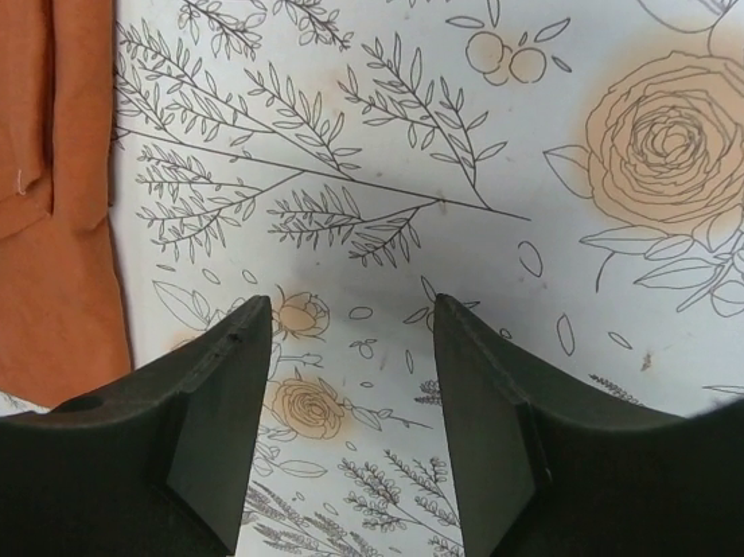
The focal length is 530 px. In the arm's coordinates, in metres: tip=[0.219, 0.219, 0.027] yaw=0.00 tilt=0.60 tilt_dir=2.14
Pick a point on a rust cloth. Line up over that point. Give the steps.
Rust cloth: pixel (20, 24)
Where the gripper would land: (369, 286)
Error right in the image ≈ -0.101 m
Error up in the image ≈ 0.075 m
Image right, in the arm's axes = (cos(yaw), sin(yaw)) = (cos(0.00), sin(0.00)) = (1.000, 0.000)
Image up, in the arm's axes = (-sin(yaw), cos(yaw)) = (0.000, 1.000)
Move = error right × image right + error up × image up = -0.101 × (1.000, 0.000) + 0.075 × (0.000, 1.000) = (-0.101, 0.075) m
New position = tip + move = (0.219, 0.219) + (-0.101, 0.075) = (0.118, 0.294) m
Distance to move = √((-0.101)² + 0.075²) = 0.126 m
Lined up before the move (within 0.02 m)? 0.126 ≥ 0.02, so no
